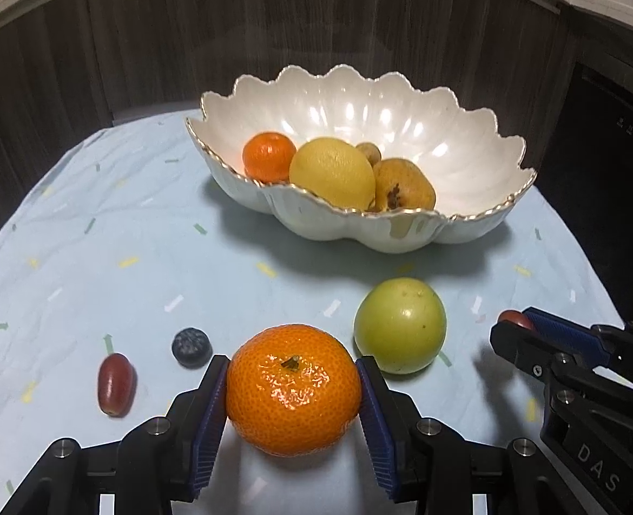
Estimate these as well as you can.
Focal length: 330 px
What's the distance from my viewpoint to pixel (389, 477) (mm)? 64 mm
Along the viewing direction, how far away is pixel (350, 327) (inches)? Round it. 7 in
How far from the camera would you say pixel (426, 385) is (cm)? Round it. 16 cm
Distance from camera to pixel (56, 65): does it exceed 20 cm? yes
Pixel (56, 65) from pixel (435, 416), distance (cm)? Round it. 85 cm
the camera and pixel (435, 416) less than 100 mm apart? no
